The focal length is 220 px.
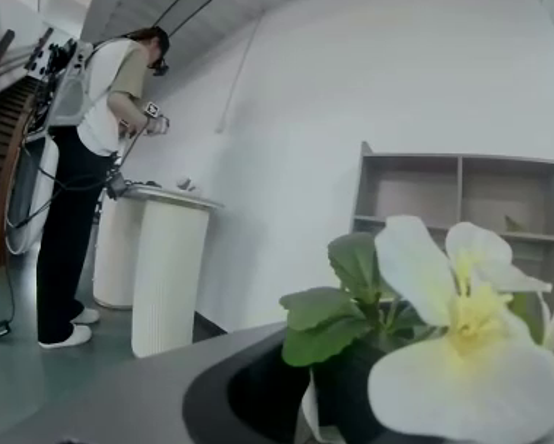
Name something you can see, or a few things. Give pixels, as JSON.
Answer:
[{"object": "flowers", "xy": [465, 354]}, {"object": "standing person", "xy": [72, 193]}]

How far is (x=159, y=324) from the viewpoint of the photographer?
85.1cm

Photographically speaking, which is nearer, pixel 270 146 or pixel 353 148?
pixel 353 148

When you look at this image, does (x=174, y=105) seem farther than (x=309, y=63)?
Yes

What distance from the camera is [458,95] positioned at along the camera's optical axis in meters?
0.597

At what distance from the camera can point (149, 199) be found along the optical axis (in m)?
0.881

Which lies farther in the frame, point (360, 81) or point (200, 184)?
point (200, 184)

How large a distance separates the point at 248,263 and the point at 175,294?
0.375 m

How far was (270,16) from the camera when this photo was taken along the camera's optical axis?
4.834ft

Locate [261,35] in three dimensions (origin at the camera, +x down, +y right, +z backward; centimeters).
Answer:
(-150.4, -16.7, -147.2)

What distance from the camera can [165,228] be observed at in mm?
871

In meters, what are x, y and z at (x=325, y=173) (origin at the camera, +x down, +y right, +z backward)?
(-0.212, 0.208, -0.918)

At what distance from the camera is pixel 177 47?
6.917ft

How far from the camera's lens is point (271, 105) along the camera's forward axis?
1.208 m

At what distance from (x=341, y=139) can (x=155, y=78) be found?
313.7 cm

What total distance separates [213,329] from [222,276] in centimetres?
31.8

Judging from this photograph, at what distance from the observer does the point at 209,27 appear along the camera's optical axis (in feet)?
5.918

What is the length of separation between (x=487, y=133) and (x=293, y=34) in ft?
4.501
